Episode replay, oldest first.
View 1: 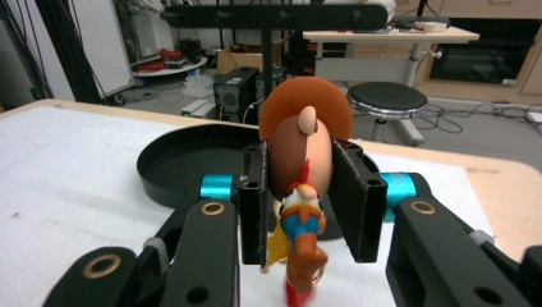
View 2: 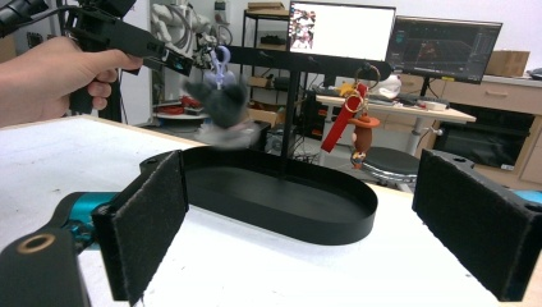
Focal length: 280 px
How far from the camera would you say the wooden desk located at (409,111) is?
136 cm
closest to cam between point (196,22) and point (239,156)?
Point (239,156)
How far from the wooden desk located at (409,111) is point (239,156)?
117 cm
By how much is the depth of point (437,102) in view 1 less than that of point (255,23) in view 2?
100 cm
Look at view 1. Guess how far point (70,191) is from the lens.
34 cm
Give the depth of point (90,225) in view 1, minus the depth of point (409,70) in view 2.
-139 cm
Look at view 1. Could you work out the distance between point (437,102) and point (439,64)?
31 cm
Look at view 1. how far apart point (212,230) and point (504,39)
270 cm
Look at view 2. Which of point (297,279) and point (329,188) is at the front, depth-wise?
Point (297,279)
